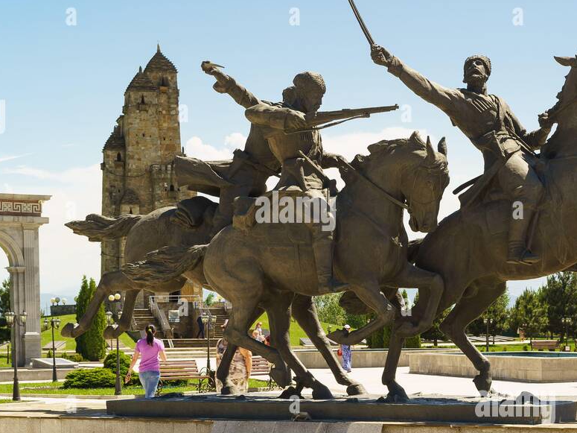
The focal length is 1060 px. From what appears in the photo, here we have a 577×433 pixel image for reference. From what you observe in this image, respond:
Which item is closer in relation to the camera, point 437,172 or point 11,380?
point 437,172

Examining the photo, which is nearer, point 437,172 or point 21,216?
point 437,172

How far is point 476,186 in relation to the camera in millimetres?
11602

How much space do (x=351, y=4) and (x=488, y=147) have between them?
221 cm

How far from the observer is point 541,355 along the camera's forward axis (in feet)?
115

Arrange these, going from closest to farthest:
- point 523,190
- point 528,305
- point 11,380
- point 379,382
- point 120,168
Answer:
1. point 523,190
2. point 379,382
3. point 11,380
4. point 528,305
5. point 120,168

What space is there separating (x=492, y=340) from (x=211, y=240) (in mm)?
51858

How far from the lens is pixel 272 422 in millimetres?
11498

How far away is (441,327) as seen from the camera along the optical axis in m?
12.2

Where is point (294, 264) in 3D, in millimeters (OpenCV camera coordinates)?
(66, 531, 11615)

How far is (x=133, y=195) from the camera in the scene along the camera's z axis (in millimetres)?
74206

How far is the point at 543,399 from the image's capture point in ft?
38.5

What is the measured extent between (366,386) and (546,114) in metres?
16.7

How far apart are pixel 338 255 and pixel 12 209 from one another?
116 feet

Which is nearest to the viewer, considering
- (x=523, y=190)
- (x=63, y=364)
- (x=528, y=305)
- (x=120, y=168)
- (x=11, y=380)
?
(x=523, y=190)

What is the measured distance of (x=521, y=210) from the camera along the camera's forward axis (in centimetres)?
1105

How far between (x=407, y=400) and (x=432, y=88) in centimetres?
345

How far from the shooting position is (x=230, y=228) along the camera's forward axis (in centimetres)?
1209

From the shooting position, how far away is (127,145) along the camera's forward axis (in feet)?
246

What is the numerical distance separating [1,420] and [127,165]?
62.8 m

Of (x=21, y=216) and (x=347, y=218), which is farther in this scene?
(x=21, y=216)

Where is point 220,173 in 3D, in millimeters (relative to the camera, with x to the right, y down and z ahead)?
(-831, -523, 12885)

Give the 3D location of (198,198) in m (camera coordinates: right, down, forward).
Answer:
(-1.13, -0.22, 13.32)
